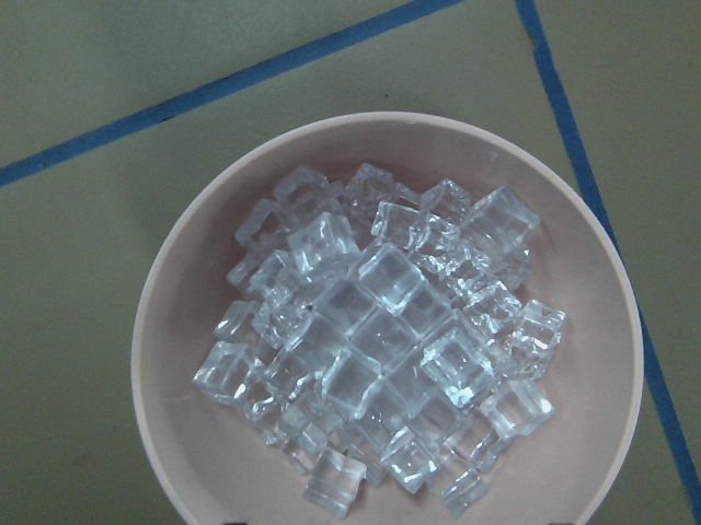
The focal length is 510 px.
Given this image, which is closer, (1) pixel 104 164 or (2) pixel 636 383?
(2) pixel 636 383

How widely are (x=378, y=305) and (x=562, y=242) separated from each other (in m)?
0.085

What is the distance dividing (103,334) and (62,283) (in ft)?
0.125

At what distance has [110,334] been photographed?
301mm

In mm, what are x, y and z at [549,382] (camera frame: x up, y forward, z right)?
(-60, 249, 97)

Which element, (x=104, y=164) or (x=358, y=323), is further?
(x=104, y=164)

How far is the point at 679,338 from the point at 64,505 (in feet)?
1.256

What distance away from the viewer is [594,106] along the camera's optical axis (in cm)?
28.5

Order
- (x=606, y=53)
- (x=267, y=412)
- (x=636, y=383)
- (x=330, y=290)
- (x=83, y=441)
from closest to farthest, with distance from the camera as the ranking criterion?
1. (x=636, y=383)
2. (x=330, y=290)
3. (x=267, y=412)
4. (x=606, y=53)
5. (x=83, y=441)

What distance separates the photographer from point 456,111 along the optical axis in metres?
0.287

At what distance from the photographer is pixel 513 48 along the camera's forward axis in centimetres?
28.4

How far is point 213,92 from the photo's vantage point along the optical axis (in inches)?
11.39

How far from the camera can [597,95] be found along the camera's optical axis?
0.934 ft

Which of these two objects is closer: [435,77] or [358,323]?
[358,323]

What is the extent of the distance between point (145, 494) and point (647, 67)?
1.267ft

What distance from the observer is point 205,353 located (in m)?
0.249

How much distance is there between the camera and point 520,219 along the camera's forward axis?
22.7 cm

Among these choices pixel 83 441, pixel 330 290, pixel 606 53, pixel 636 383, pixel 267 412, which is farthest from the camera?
pixel 83 441

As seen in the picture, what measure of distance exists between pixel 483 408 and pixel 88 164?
0.256 meters

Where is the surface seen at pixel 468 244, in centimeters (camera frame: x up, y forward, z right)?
(0.8, 23.7, 5.4)

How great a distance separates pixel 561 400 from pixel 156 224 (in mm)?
238

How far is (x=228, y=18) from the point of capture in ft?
0.939

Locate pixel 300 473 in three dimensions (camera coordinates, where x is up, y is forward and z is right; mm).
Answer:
(-109, 259, -26)
